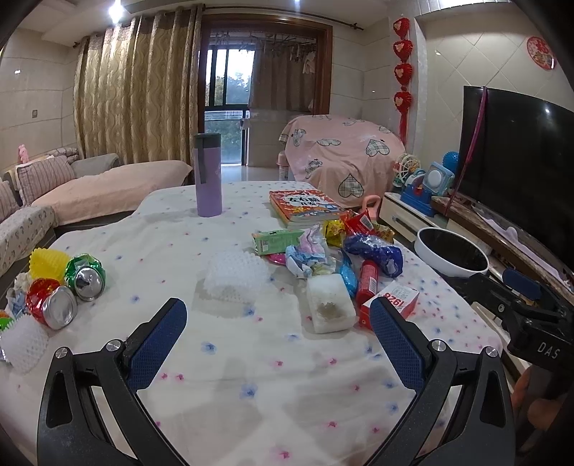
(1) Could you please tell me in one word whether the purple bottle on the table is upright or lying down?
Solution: Upright
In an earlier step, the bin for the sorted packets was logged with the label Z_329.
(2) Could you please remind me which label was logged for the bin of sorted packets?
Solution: The label was Z_329.
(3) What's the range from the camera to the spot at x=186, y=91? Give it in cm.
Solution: 171.7
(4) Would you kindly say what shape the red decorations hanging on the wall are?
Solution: The red decorations hanging on the wall are heart-shaped.
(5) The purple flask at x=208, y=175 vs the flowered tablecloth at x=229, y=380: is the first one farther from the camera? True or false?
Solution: true
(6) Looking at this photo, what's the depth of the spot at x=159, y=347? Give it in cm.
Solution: 7.5
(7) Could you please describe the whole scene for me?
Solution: This is a living room with a large table covered by a pale cloth with small flower-like marks, on which a tall bottle, a book and a pile of colourful packets and other small items are placed. Behind it are long curtains, a doorway and furniture draped in pinkish covers, with a large dark screen on the right. Black gripper parts appear at the bottom and right edges of the view.
